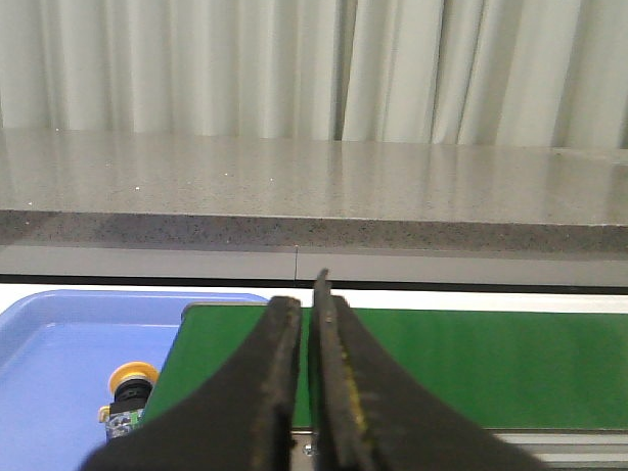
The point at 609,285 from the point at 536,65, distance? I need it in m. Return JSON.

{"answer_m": 0.696}

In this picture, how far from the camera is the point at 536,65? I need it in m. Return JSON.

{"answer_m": 1.161}

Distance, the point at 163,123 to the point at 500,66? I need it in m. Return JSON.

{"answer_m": 0.811}

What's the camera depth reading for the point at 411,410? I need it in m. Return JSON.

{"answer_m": 0.071}

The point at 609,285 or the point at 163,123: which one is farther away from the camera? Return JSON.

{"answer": "point at 163,123"}

